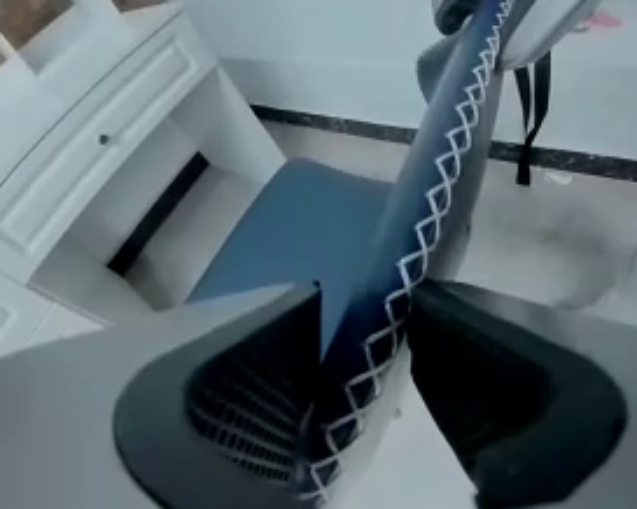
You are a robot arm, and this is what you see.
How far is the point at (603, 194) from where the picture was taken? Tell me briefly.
Approximately 0.785 m.
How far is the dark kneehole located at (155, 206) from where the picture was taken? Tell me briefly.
Approximately 1.420 m.
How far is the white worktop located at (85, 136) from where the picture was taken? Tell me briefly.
Approximately 0.576 m.
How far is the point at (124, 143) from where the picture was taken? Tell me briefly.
Approximately 0.637 m.
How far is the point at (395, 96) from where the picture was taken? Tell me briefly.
Approximately 0.961 m.
